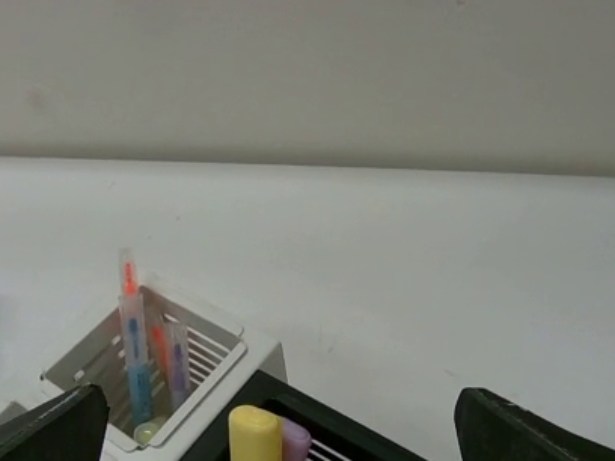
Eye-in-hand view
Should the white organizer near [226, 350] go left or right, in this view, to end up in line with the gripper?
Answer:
right
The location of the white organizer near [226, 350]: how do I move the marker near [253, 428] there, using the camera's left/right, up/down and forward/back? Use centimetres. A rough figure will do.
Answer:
2 centimetres to the left, 3 centimetres up, 6 centimetres forward
